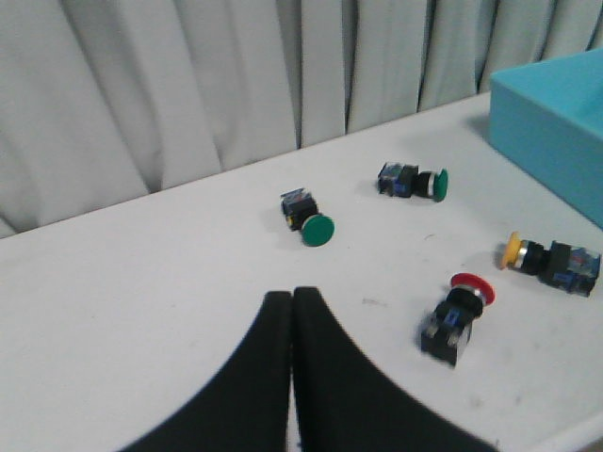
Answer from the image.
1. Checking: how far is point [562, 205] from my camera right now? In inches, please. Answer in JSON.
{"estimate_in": 20.7}
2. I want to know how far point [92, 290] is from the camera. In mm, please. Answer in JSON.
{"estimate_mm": 488}
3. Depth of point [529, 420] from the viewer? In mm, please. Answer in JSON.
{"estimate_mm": 340}
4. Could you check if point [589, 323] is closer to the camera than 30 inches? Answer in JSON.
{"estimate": true}
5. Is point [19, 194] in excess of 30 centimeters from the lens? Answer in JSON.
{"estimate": true}
